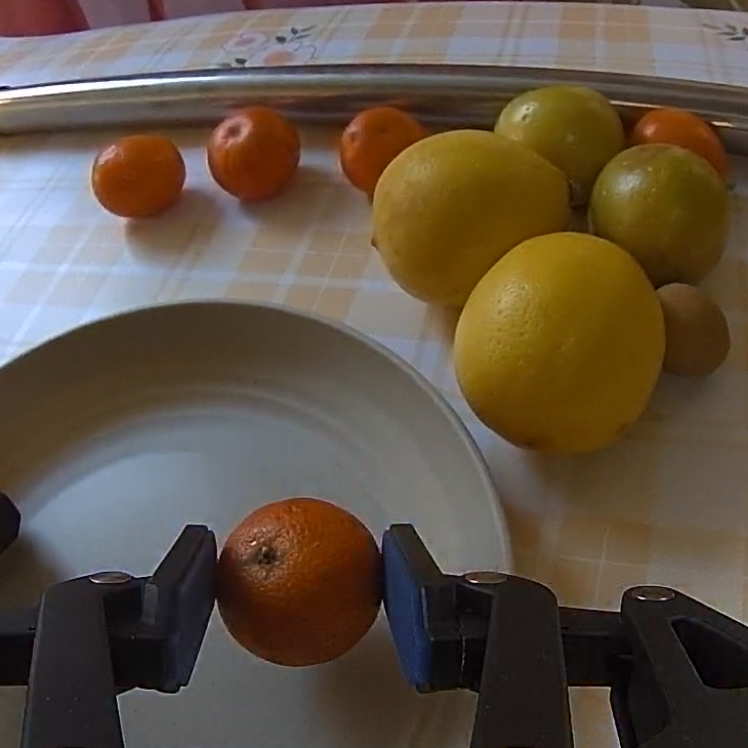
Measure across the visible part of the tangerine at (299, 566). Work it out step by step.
True size ≈ 3.1 cm
Edge pixels: (299, 497), (299, 667)
Size in pixels = 667 - 497 = 170 px
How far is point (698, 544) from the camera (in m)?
0.18
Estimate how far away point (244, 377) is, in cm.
23.4
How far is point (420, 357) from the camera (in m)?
0.24
